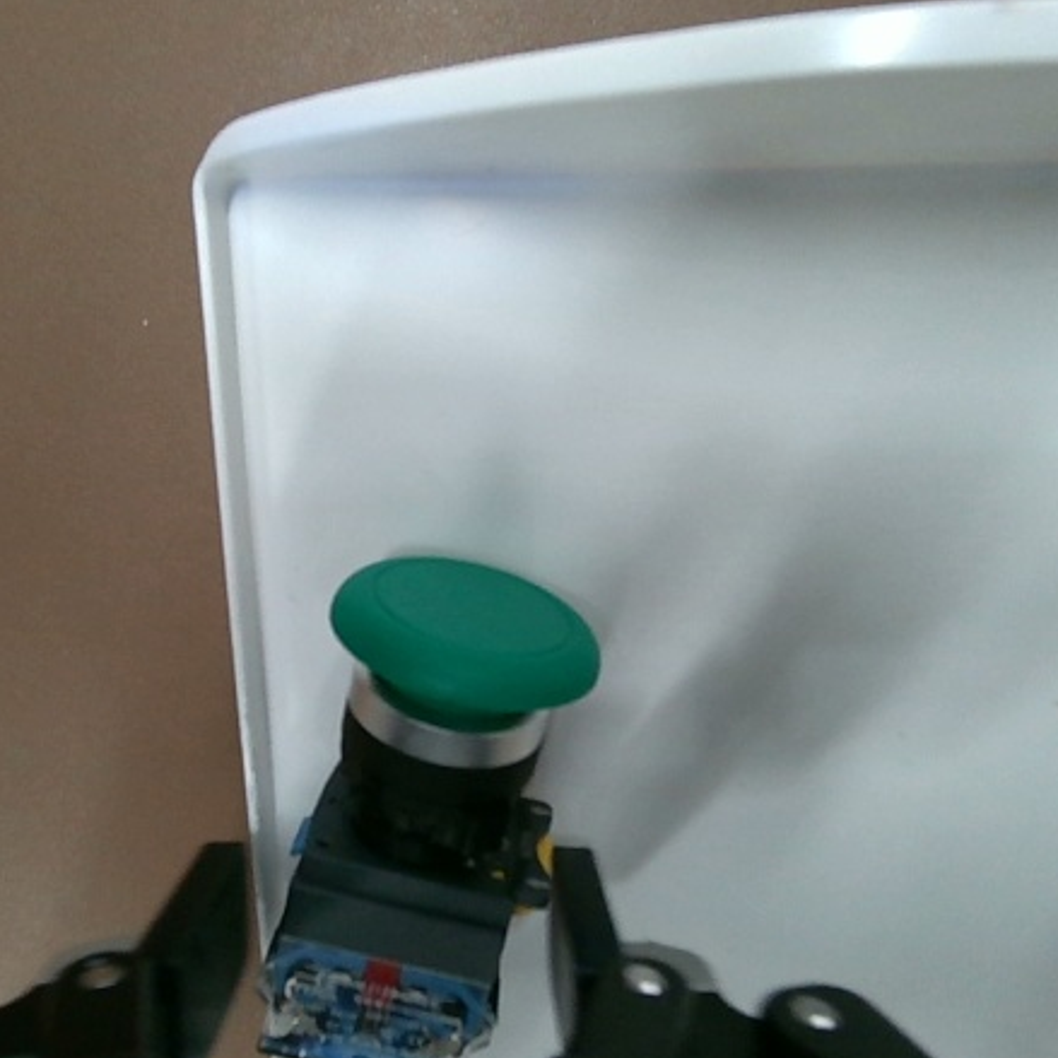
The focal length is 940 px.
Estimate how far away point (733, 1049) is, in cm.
10.8
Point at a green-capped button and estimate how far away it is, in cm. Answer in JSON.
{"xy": [466, 644], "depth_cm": 13.2}
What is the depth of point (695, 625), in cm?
15.1
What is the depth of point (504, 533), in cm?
14.8
